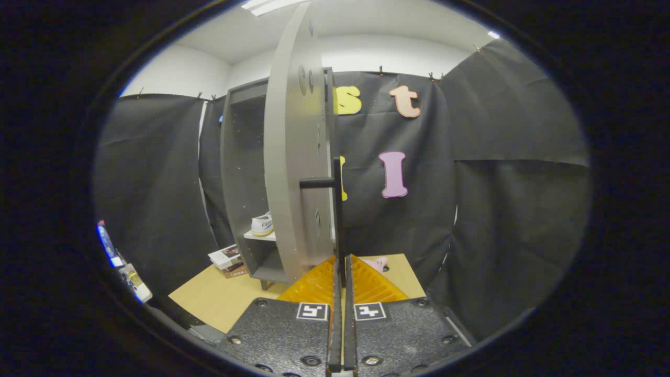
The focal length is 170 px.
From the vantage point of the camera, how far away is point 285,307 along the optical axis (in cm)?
5.6

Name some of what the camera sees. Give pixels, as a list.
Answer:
- white shoe [262, 225]
- grey shoe cabinet [245, 173]
- thin black handle [337, 209]
- wooden table [220, 299]

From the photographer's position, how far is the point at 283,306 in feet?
0.187
